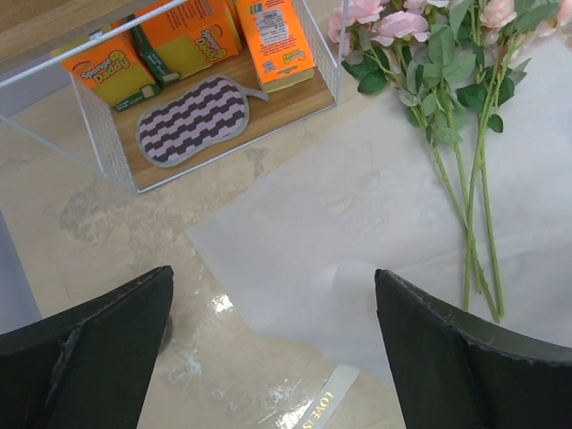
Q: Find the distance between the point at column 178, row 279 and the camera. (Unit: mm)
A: 449 mm
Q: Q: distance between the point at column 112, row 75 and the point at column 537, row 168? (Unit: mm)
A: 545 mm
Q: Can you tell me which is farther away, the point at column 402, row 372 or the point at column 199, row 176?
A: the point at column 199, row 176
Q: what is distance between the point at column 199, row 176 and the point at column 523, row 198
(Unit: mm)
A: 420 mm
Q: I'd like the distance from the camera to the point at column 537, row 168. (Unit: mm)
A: 441 mm
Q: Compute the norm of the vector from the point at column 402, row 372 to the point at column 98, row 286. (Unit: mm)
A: 451 mm
